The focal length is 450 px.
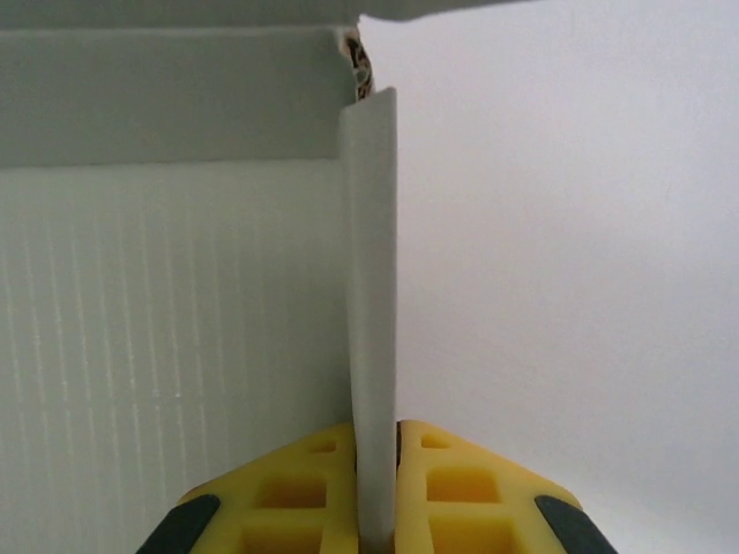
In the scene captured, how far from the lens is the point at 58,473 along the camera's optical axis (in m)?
0.127

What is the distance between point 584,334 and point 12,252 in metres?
0.173

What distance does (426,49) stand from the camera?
16.6 centimetres

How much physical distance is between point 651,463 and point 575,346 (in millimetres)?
42

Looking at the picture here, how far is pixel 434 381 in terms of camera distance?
14.8 centimetres

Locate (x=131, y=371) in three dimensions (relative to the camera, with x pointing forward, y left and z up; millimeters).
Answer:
(125, 67, -27)

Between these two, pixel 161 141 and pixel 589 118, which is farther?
pixel 589 118

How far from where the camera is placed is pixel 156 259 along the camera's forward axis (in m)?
0.123

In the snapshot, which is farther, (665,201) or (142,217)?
(665,201)

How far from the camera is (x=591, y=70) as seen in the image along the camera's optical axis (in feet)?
0.529

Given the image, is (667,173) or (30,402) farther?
(667,173)

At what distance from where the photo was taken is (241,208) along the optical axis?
12.2 centimetres

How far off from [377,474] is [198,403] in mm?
83

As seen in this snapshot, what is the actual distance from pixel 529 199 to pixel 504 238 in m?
0.017

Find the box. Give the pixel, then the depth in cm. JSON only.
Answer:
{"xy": [162, 322], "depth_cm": 12.4}

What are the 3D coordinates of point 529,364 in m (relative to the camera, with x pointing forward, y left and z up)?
(0.148, -0.052, -0.029)

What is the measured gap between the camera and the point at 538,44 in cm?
16.4

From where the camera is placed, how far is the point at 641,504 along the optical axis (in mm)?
139
